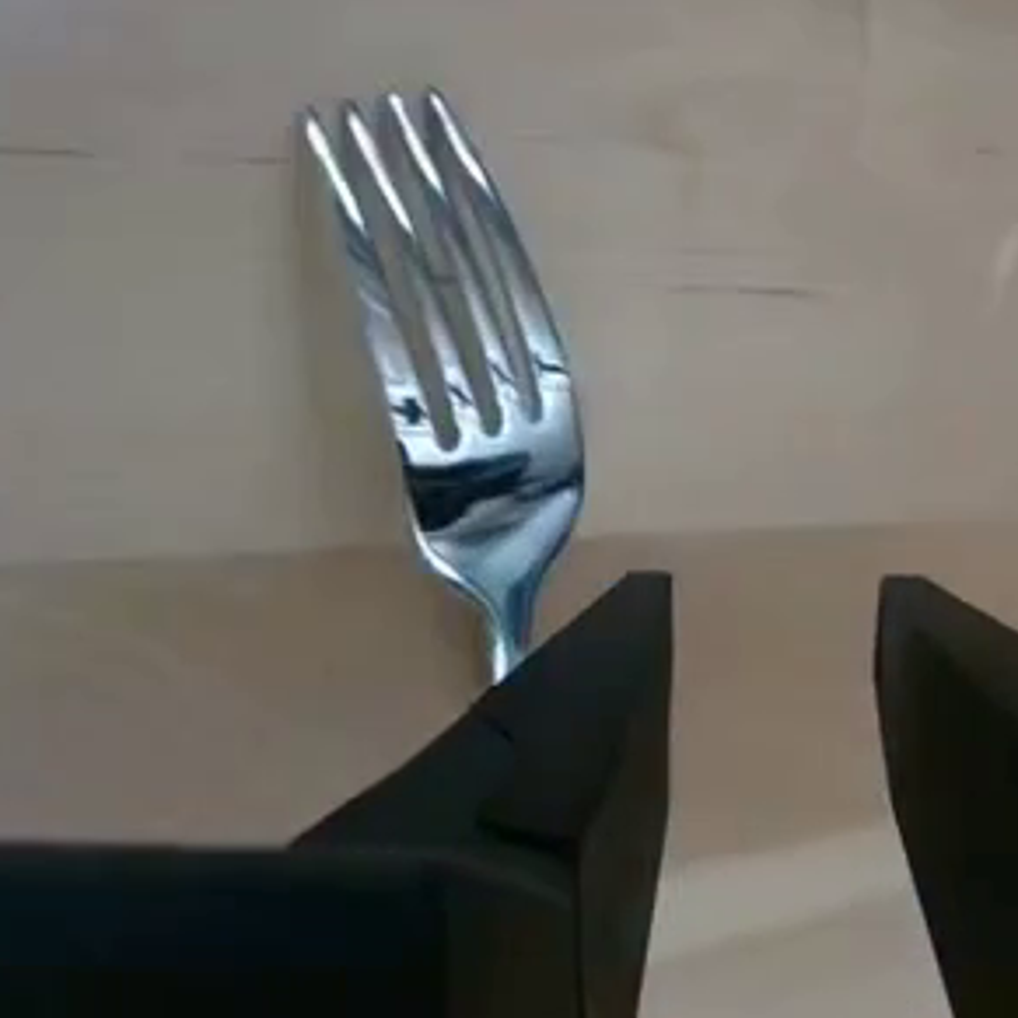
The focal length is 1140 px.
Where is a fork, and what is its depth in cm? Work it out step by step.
Position in the image: (460, 327)
Edge pixels: (385, 98), (535, 597)
Size in the image = sqrt((535 - 385)**2 + (597 - 98)**2) = 521 px
Real size ~ 5.6 cm
Distance from the camera = focal length * real size / size in the image = 1140 * 5.6 / 521 = 12.3 cm
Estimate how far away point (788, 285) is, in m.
0.15
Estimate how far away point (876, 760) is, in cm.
17.0
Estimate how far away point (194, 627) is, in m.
0.12
